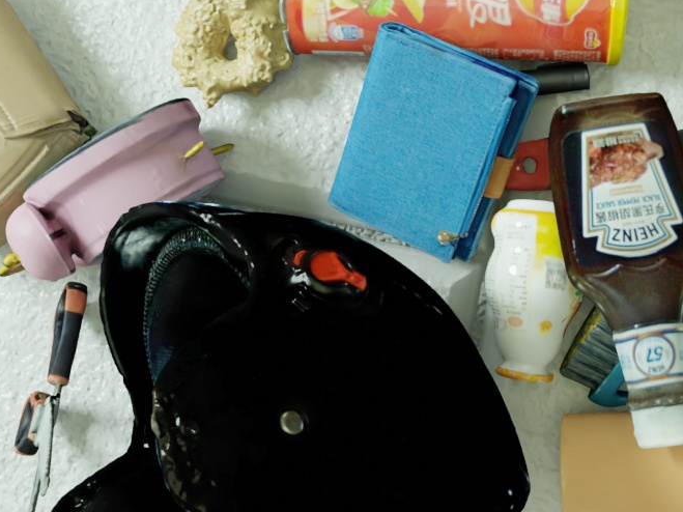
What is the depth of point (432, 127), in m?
0.58
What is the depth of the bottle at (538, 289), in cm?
58.7
